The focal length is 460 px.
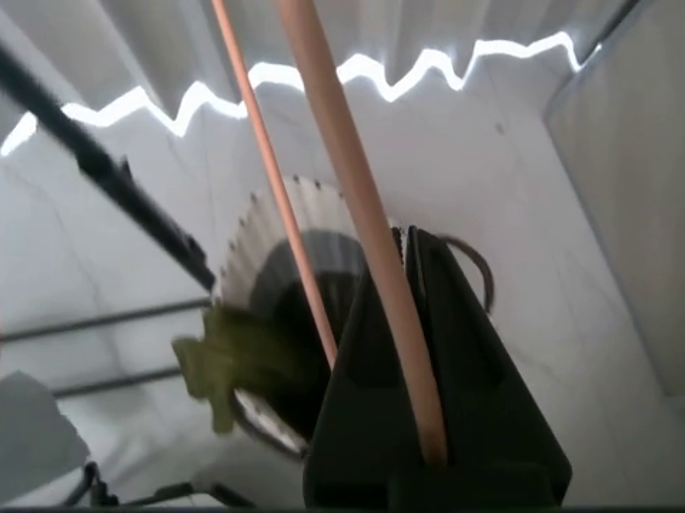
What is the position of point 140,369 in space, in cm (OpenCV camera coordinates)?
(-44.9, 25.3, 104.6)

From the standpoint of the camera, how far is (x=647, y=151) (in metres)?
0.962

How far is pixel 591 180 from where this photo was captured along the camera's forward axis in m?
1.120

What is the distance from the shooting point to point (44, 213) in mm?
1151

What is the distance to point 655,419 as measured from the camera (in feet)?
3.300

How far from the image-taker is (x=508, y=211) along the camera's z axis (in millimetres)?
1154

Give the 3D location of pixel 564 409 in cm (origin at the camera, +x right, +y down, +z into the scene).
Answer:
(50.5, 34.9, 101.5)

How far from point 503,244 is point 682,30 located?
1.837 feet

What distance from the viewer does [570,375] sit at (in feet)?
3.394

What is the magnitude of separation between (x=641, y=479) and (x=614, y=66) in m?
0.937

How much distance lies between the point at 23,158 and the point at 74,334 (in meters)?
0.483

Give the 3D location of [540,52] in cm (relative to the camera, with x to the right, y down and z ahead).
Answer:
(56.6, -58.6, 128.0)

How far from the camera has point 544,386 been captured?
1030mm

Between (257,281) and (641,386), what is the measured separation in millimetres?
911

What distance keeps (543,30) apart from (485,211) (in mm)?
530

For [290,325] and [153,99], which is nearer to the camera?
[290,325]

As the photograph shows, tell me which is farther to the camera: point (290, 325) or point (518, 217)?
point (518, 217)

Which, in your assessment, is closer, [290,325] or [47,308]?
[290,325]

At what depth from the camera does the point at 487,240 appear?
1131 millimetres

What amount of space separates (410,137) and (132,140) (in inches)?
28.38

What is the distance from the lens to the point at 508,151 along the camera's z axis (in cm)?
120.5
